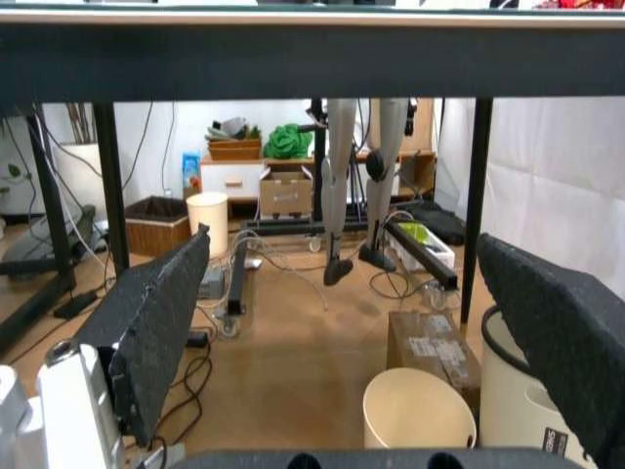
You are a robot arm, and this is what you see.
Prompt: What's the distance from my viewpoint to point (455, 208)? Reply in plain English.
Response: The estimated depth of point (455, 208) from the camera is 226.1 centimetres.

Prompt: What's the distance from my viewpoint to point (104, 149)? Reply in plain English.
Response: The estimated depth of point (104, 149) from the camera is 87.2 centimetres.

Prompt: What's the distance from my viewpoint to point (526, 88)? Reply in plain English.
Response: The estimated depth of point (526, 88) from the camera is 26.4 centimetres.

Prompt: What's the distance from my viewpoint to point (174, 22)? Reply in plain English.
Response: The estimated depth of point (174, 22) from the camera is 21.7 centimetres.

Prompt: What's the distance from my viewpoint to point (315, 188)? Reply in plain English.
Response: The estimated depth of point (315, 188) from the camera is 211.3 centimetres.

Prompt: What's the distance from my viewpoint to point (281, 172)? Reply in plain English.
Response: The estimated depth of point (281, 172) from the camera is 225.6 centimetres.

